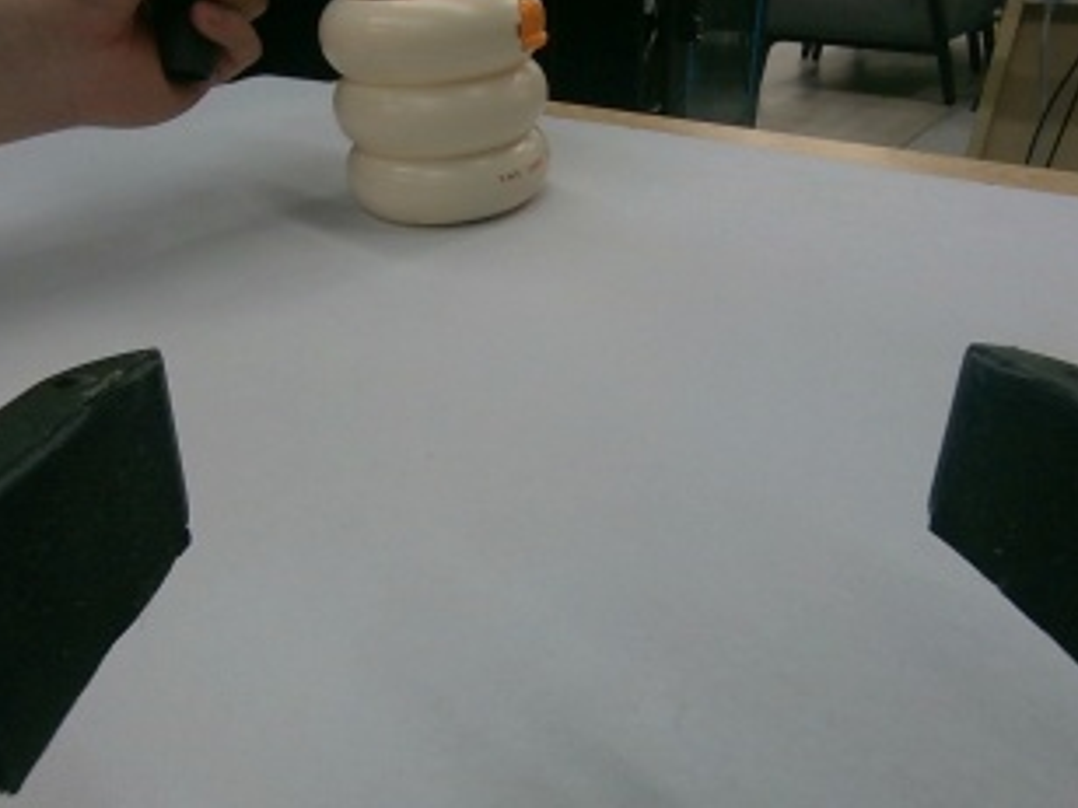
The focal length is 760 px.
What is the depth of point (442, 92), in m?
0.330
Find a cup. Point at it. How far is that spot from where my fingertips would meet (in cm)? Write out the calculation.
Where the fingertips would meet: at (562, 432), depth ≈ 11.2 cm
Cup: at (446, 103), depth ≈ 33.1 cm
Forward = object depth - fingertip depth = 33.1 - 11.2 = 21.9 cm
Right of the fingertips ≈ -3.3 cm
Down from the fingertips ≈ -13.1 cm
Straight-line distance = sqrt(forward^2 + right^2 + down^2) = sqrt(21.9^2 + (-3.3)^2 + (-13.1)^2) = 25.7 cm
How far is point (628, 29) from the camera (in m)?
1.520
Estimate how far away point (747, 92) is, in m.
2.003
